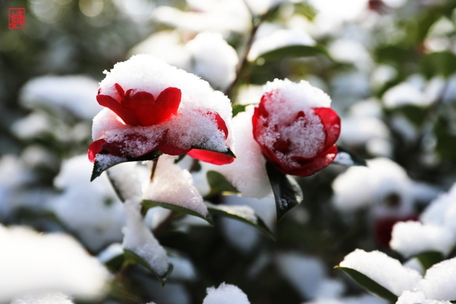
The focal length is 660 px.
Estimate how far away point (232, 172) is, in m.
0.464
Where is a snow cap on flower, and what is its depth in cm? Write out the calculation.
Pixel: (159, 114)
Edges: (101, 111), (229, 121)
Size in pixels = √((229 - 101)² + (121 - 111)²) = 128 px
Actual size ≈ 7.8 cm
Distance = focal length × actual size / size in pixels = 660 × 7.8 / 128 = 40.2 cm
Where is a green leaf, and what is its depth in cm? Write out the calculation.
Pixel: (294, 52)
Edges: (258, 55), (325, 49)
Size in pixels = √((325 - 258)² + (55 - 49)²) = 67 px
Actual size ≈ 5.8 cm
Distance = focal length × actual size / size in pixels = 660 × 5.8 / 67 = 57.1 cm
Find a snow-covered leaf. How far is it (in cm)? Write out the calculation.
Pixel: (176, 209)
Edges: (142, 201), (211, 218)
Size in pixels = √((211 - 142)² + (218 - 201)²) = 71 px
Actual size ≈ 4.9 cm
Distance = focal length × actual size / size in pixels = 660 × 4.9 / 71 = 45.5 cm
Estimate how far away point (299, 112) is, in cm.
44.3
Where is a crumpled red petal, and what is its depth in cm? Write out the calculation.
Pixel: (142, 106)
Edges: (98, 102), (178, 106)
Size in pixels = √((178 - 98)² + (106 - 102)²) = 80 px
Actual size ≈ 4.8 cm
Distance = focal length × actual size / size in pixels = 660 × 4.8 / 80 = 39.6 cm
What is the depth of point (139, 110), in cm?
39.5
